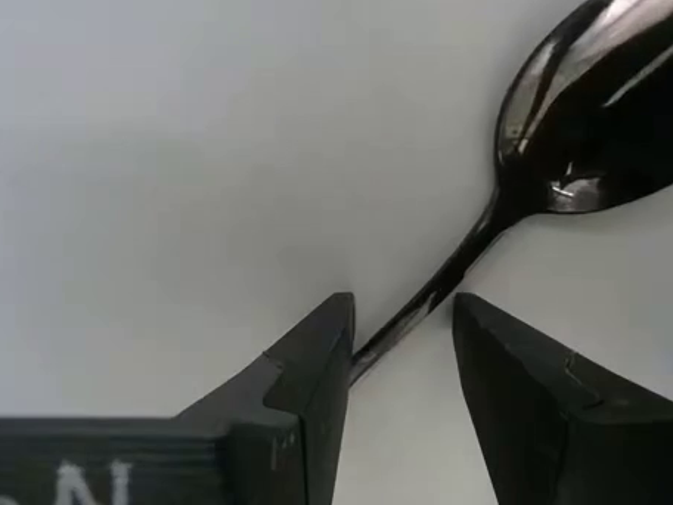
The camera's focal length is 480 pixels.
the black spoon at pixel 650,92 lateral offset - 3.8cm to the right
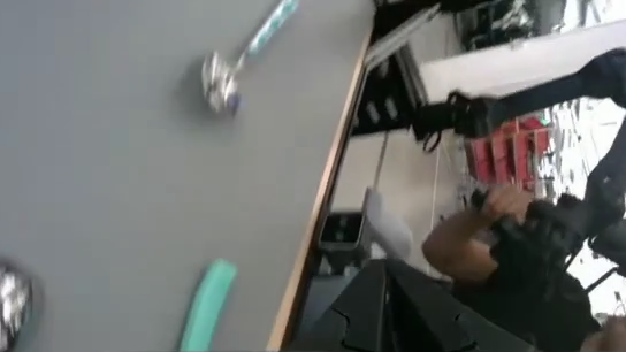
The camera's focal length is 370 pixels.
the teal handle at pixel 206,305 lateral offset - 10.4cm to the left
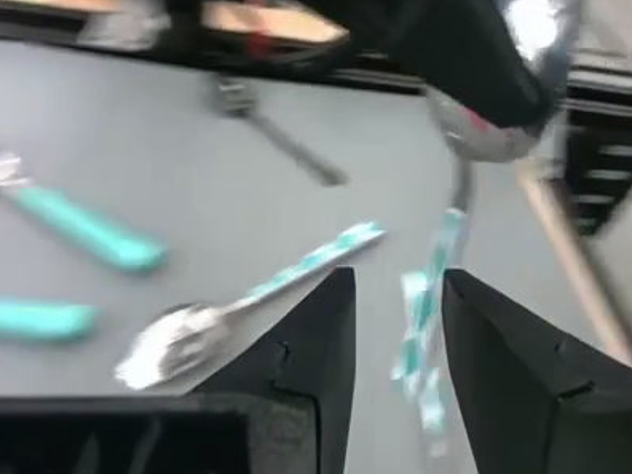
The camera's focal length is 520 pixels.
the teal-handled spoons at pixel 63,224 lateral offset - 20.9cm to the left
